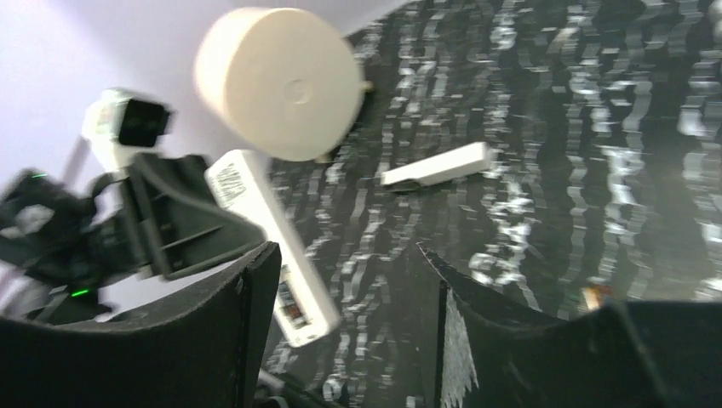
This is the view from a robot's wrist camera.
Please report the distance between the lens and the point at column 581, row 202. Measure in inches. 14 inches
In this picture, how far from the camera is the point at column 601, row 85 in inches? 15 inches
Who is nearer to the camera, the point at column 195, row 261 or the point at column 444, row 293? the point at column 444, row 293
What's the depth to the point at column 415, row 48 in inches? 25 inches
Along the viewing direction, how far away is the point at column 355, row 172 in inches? 25 inches
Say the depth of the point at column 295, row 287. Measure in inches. 10 inches
